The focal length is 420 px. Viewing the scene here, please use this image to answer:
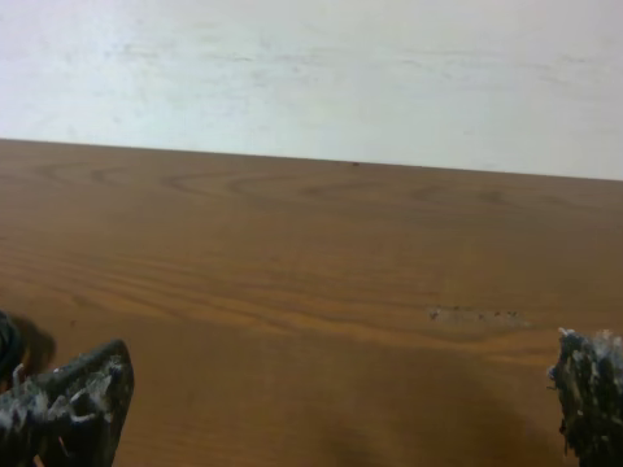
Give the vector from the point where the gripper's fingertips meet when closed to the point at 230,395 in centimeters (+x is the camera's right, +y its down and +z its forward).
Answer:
(-6.0, 7.5, 19.3)

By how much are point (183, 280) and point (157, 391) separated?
12.0 centimetres

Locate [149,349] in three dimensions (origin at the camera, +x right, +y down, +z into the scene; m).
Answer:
(-0.122, 0.088, 0.326)

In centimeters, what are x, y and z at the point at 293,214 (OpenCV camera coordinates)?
(-1.9, -2.2, 49.2)

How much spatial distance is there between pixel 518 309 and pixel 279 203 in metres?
0.292

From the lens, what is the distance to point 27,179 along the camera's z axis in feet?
1.951

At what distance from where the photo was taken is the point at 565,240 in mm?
430

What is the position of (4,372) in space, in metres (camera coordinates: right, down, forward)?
(-0.210, 0.096, 0.299)

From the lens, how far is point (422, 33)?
511 mm

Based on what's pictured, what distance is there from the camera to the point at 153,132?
0.668 m

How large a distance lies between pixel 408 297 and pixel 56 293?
312 mm

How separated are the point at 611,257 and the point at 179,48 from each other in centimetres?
59.1

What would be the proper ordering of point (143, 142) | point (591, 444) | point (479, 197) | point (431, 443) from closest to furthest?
point (591, 444), point (431, 443), point (479, 197), point (143, 142)

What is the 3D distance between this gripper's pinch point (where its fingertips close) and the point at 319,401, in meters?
0.202

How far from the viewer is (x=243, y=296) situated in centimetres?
37.4

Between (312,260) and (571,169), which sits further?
(571,169)

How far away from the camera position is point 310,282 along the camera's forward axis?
0.388 meters

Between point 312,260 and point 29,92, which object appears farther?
point 29,92

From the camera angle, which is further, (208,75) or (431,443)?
(208,75)

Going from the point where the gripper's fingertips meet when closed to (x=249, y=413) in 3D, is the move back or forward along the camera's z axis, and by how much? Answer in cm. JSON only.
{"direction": "forward", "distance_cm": 18.1}

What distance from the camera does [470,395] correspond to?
0.917 feet

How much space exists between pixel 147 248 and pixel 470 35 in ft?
1.470

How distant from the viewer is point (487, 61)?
50.9 centimetres

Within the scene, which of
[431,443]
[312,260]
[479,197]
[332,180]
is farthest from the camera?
[332,180]

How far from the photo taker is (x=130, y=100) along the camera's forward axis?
0.649 m

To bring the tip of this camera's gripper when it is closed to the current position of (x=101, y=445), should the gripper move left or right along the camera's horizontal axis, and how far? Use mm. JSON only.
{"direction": "left", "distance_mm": 47}

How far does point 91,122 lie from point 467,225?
0.593 metres
